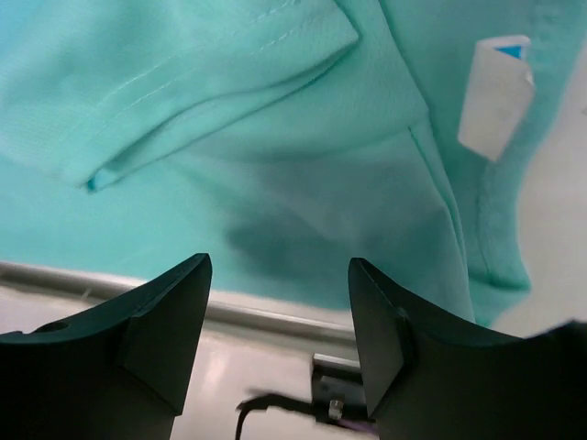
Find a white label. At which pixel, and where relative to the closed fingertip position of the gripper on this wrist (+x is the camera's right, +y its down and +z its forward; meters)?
[496, 96], offset (0.065, -0.054, -0.047)

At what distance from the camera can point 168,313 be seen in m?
0.101

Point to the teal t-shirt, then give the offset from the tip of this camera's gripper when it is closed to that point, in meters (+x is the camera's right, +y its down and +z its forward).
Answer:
(274,210), offset (-0.003, -0.023, 0.012)

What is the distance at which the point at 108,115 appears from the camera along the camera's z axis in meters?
0.148

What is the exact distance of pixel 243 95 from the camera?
0.416 feet

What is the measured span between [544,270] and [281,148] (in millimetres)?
115

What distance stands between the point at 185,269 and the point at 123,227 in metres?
0.091

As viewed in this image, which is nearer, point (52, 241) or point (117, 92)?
point (117, 92)

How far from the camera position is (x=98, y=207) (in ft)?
0.610

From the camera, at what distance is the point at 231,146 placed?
0.476 feet

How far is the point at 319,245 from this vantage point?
0.556 ft

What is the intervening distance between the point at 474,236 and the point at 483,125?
0.162 feet

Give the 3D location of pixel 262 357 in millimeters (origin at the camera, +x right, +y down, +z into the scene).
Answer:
(-22, 92, 248)

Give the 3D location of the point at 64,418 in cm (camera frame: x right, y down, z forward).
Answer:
(-4.0, 3.3, 6.1)

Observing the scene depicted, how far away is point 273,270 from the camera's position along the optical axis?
0.194m

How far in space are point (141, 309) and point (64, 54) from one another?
0.108 metres

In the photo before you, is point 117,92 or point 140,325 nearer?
point 140,325

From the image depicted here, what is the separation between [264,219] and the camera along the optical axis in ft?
0.548

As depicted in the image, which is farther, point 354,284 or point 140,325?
point 354,284
